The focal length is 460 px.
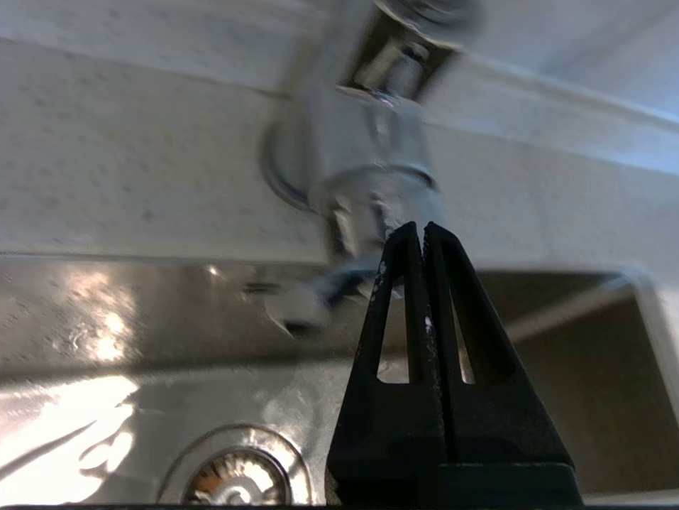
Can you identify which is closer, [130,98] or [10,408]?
[130,98]

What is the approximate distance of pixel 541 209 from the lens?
0.331 m

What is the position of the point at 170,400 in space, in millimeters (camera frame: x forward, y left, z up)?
(382, 134, -116)

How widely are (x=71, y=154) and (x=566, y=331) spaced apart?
0.365 meters

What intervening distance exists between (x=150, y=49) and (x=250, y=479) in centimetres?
31.2

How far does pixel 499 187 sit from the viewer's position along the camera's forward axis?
0.322 metres

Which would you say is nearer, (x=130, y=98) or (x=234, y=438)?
(x=130, y=98)

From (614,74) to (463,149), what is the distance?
117 millimetres

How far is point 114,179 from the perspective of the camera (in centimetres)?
25.4

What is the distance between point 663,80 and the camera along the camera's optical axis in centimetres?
31.5

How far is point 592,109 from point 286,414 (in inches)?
13.75

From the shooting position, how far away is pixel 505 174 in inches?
12.97

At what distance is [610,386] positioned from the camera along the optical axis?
0.332 m

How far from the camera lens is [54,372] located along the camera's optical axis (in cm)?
36.0

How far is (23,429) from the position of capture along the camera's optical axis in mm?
349

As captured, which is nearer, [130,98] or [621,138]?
[130,98]

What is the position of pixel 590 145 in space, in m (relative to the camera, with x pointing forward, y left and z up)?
(0.367, -0.209, 0.091)
